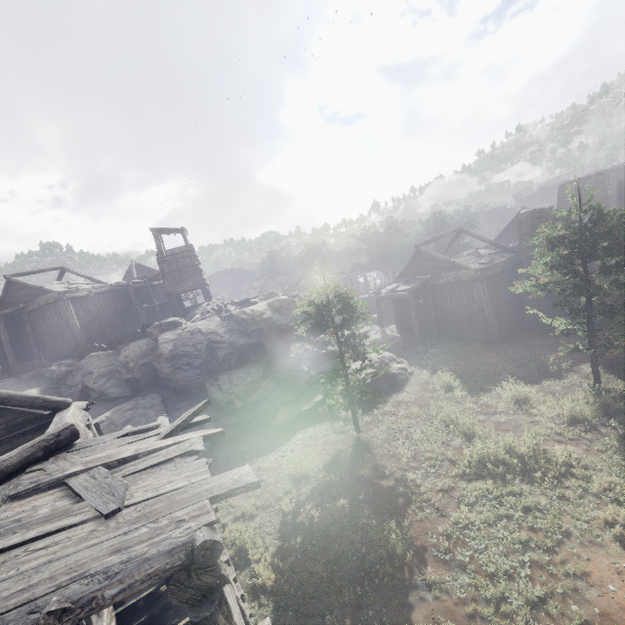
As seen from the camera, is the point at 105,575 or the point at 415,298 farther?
the point at 415,298

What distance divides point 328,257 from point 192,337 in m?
48.1

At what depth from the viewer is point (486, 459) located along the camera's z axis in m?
10.7

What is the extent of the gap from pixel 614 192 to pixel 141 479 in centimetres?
4644

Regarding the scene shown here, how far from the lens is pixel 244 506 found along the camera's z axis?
11.8 m

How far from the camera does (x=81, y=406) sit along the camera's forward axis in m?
11.0

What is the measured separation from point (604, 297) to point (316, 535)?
1083 inches

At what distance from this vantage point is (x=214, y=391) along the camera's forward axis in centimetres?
1870

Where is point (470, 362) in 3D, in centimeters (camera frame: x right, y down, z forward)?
(1004, 320, 1989)

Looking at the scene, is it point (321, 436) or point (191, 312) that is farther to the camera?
point (191, 312)

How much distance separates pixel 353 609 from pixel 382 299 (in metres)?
23.1

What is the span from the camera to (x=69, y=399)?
10141 mm

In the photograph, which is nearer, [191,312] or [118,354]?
[118,354]

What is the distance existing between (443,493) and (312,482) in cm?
481

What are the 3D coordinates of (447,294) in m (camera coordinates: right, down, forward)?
(10.65, -1.42, 24.61)

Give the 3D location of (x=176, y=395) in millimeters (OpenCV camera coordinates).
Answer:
(-8889, 5448, 20391)

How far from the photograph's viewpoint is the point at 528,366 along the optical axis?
17.6 m

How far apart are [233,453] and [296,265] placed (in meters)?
48.8

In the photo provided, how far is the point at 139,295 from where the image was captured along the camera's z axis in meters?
34.8

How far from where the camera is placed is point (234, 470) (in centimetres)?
493

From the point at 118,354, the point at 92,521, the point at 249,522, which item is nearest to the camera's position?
the point at 92,521

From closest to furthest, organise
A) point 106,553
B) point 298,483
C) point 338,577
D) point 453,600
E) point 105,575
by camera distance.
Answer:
point 105,575
point 106,553
point 453,600
point 338,577
point 298,483

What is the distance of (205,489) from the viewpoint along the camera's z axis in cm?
447
